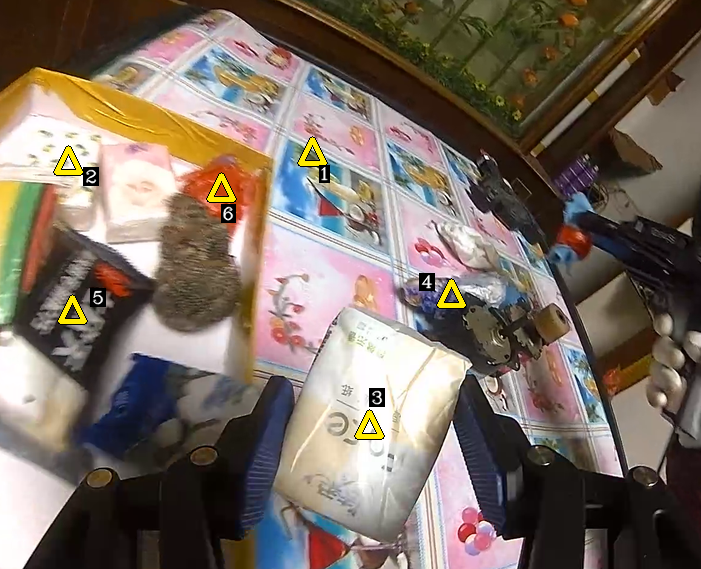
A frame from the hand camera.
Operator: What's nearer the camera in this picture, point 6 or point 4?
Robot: It's point 6.
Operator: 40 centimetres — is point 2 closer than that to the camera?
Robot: Yes.
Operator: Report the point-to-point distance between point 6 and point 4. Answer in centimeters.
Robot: My estimate is 20 centimetres.
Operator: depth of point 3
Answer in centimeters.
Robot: Somewhere near 11 centimetres.
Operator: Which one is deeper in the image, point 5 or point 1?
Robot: My answer is point 1.
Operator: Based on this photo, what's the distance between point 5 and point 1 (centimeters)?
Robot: It's about 33 centimetres.
